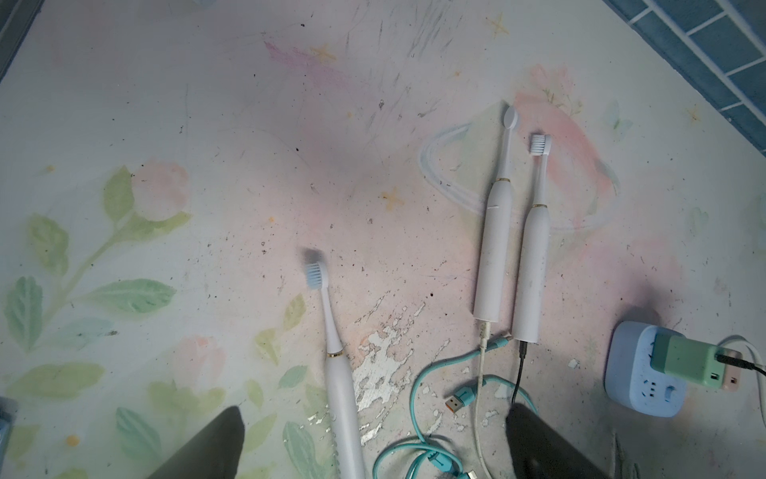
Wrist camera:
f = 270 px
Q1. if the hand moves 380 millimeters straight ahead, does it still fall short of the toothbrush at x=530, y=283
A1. no

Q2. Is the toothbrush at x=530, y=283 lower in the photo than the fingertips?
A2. no

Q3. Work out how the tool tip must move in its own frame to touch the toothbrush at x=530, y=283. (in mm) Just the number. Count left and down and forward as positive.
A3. [-164, 62, 175]

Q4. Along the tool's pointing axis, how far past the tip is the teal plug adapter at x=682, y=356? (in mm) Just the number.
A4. 147

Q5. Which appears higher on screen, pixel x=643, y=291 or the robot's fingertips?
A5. pixel x=643, y=291

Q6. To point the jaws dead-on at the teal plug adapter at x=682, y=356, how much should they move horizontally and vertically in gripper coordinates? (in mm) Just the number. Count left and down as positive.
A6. [-329, 128]

